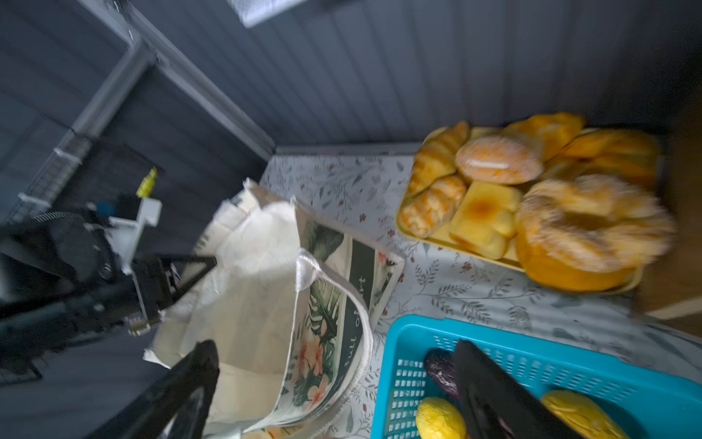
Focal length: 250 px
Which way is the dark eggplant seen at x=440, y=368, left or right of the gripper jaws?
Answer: right
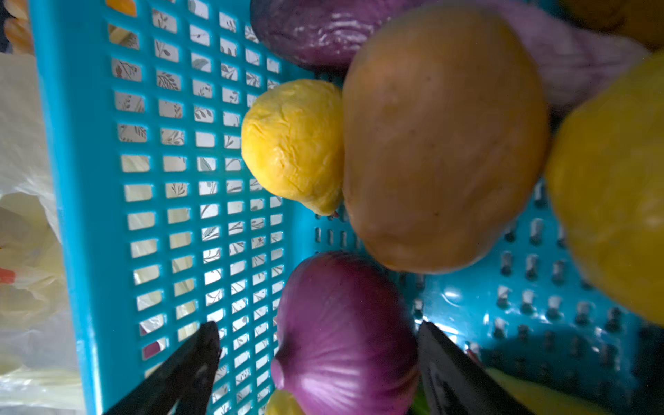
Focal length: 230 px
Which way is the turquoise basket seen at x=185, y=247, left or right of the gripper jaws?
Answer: left
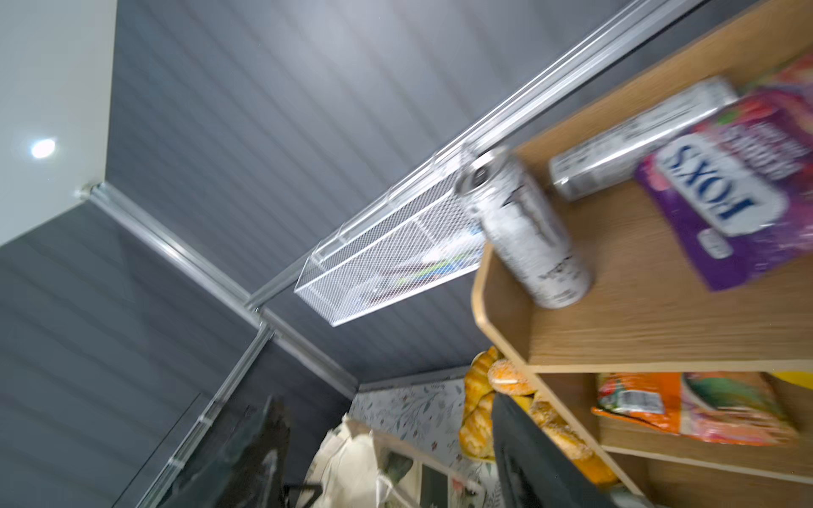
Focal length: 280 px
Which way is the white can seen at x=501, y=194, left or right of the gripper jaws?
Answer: right
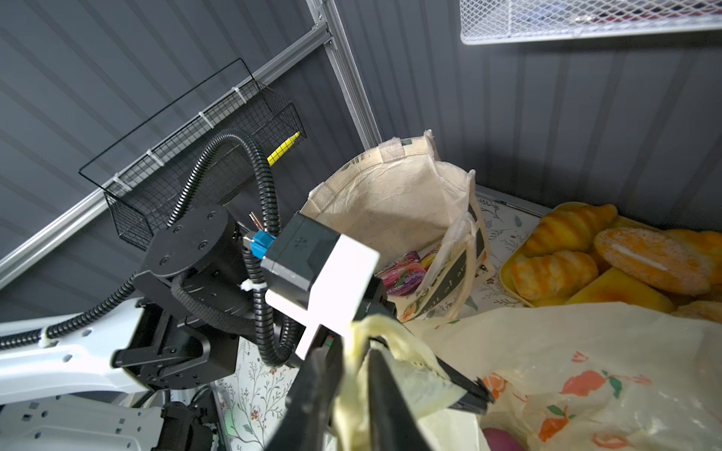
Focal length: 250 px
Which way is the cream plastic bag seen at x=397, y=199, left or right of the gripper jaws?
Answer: right
